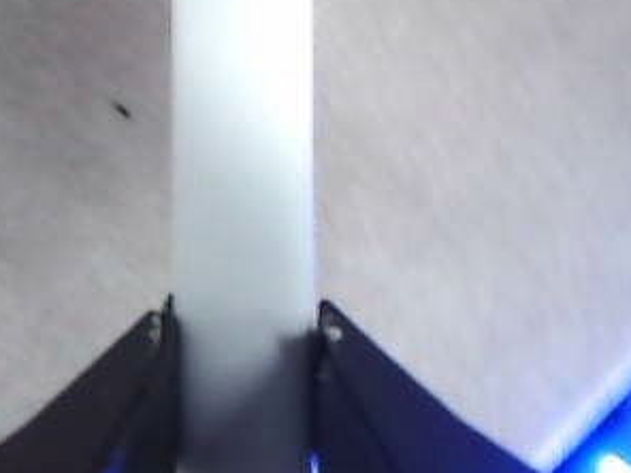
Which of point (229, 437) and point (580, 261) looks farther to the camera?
point (580, 261)

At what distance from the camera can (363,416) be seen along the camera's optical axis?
9.9cm

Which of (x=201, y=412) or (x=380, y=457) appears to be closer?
(x=380, y=457)

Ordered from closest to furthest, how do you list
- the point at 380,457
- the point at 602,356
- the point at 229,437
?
the point at 380,457 → the point at 229,437 → the point at 602,356

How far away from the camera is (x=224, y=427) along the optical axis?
11.8cm

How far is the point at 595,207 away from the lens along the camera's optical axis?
279 millimetres

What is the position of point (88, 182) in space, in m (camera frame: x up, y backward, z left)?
(0.016, -0.277, 0.066)

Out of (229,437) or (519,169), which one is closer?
(229,437)

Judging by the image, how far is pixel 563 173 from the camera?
279 mm

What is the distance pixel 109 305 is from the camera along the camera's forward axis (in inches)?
10.83

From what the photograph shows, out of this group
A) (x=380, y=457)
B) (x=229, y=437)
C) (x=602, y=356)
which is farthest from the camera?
(x=602, y=356)

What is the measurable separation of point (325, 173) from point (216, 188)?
16.5 cm

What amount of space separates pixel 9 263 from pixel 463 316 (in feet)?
0.426

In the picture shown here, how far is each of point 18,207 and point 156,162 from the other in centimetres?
4.2

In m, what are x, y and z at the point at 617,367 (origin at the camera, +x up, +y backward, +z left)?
(-0.035, -0.276, -0.082)

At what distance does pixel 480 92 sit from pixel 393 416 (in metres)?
0.195

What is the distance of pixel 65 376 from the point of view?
27.4cm

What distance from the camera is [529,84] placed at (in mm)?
281

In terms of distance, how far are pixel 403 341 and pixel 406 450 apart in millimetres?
185

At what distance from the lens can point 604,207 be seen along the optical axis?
279 mm

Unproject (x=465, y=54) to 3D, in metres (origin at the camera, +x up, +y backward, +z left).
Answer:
(0.053, -0.281, -0.044)

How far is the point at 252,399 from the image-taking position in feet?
0.385
